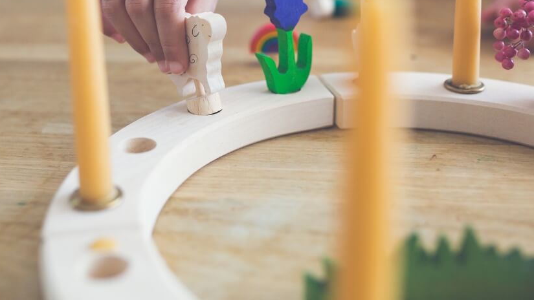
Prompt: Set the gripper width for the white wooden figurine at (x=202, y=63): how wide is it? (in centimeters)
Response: about 2.3 cm

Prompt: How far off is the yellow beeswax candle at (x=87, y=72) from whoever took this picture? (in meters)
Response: about 0.333 m

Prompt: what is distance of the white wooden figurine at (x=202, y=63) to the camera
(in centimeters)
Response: about 43.6 cm

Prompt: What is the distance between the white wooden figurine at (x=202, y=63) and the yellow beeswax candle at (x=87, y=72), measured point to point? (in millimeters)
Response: about 110 mm

